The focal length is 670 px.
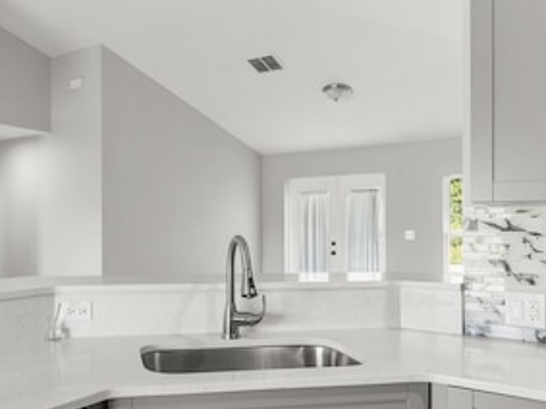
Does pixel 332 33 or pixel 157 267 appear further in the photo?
pixel 157 267

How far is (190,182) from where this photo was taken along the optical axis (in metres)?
7.99

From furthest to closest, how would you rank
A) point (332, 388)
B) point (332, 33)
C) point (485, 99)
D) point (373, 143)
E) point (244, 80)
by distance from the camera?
point (373, 143), point (244, 80), point (332, 33), point (485, 99), point (332, 388)

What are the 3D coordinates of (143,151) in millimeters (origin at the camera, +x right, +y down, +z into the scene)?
(-1442, -586, 7379)

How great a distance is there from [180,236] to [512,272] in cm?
573

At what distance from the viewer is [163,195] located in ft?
25.0

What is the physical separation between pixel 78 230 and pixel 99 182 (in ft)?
1.87

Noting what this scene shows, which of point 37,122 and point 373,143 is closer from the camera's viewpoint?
point 37,122

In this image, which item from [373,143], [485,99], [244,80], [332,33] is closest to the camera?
[485,99]

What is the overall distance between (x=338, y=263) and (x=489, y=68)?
6.93 meters

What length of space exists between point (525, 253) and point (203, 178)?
240 inches

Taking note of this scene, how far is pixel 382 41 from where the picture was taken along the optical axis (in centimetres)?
604

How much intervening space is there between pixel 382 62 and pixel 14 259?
4521 mm

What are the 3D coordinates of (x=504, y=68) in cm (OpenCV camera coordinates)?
(67, -40, 212)

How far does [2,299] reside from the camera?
2062 millimetres

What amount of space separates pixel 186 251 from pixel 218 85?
6.44 feet

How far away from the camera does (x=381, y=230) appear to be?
8.68m

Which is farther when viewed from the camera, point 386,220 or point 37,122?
point 386,220

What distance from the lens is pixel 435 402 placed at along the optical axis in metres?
1.86

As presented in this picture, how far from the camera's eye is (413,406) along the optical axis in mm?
1860

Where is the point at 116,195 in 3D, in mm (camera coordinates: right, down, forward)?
(-1658, -91, 6984)

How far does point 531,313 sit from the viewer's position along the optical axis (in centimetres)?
237

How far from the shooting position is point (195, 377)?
5.70ft
